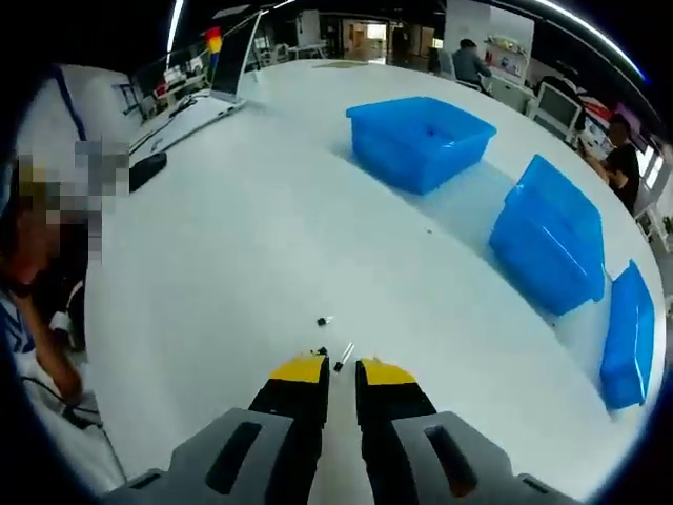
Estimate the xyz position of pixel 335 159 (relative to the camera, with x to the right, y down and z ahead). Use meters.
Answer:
(-0.006, -0.110, 0.242)

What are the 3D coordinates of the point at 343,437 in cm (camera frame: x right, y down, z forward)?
(0.1, 10.7, 9.8)

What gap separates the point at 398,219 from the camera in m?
0.187

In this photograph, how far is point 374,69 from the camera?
25.49 inches

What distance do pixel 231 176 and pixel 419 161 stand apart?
8.34 inches

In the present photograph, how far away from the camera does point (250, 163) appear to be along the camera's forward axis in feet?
0.820

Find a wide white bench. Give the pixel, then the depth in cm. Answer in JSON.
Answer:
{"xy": [241, 264], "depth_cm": 16.6}

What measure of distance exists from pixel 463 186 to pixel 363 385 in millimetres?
224

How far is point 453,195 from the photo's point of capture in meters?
0.205

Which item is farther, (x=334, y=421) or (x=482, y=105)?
(x=482, y=105)

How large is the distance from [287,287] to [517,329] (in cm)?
18.1

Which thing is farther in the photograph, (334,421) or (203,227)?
(203,227)

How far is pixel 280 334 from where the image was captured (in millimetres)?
135

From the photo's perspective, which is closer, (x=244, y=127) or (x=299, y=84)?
(x=244, y=127)

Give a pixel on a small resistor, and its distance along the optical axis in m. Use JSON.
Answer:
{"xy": [344, 358], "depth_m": 0.126}

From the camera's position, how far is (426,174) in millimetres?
182

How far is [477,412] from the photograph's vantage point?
0.318 ft

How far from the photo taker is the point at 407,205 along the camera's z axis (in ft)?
0.643

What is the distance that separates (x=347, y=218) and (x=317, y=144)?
14.1 cm

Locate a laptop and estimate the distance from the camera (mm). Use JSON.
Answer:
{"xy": [209, 100], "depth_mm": 493}
